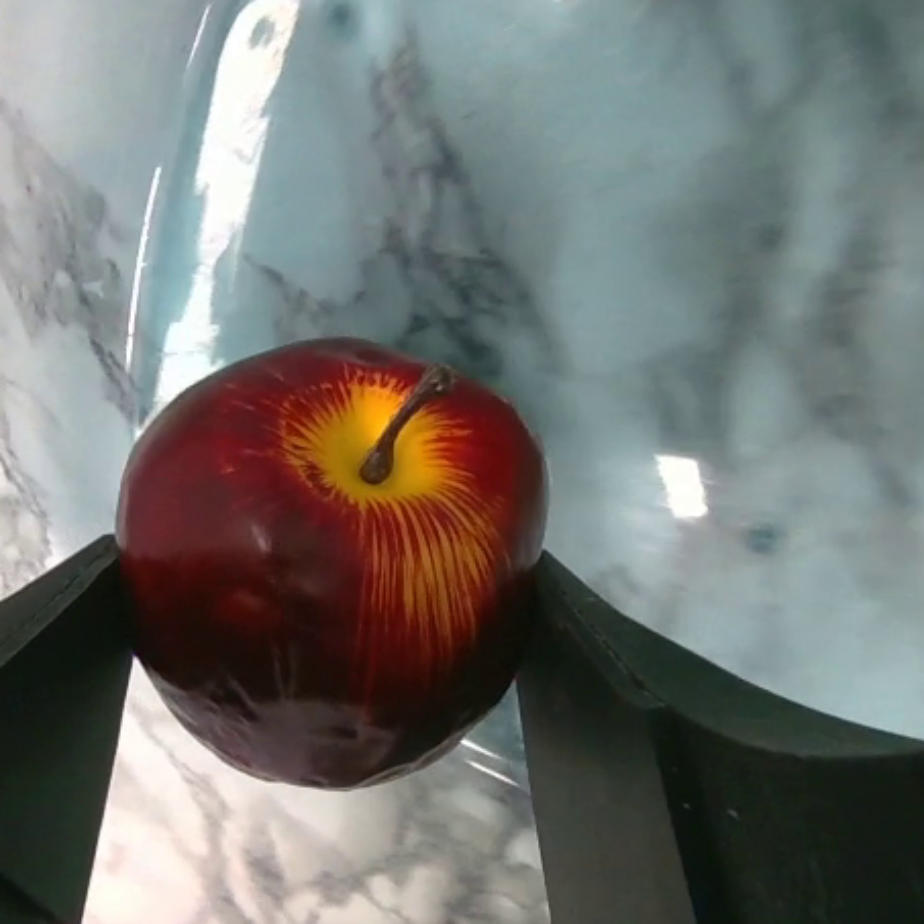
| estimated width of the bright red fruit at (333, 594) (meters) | 0.06 |
